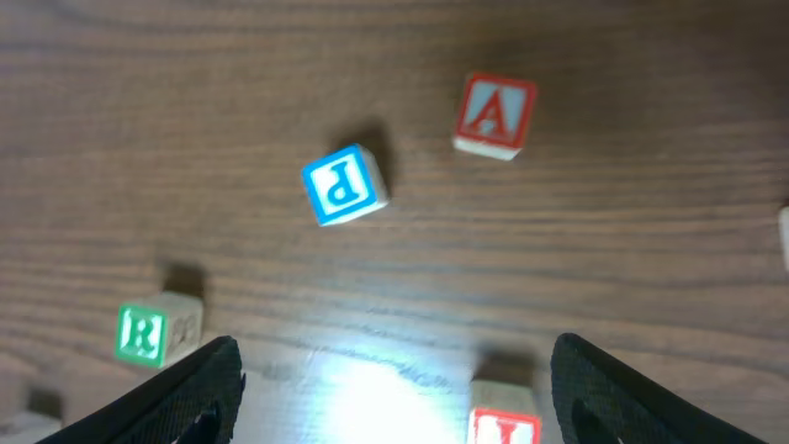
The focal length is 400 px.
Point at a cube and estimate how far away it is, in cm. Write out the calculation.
Pixel: (347, 191)
Opposite edges: (332, 155), (356, 217)
Apparent size = √((356 − 332)² + (217 − 155)²) = 66 px
Real size ≈ 3.1 cm
Depth = focal length × real size ÷ apparent size = 400 × 3.1 ÷ 66 = 18.8 cm
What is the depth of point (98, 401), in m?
0.252
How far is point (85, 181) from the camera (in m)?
0.250
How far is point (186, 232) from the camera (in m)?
0.238
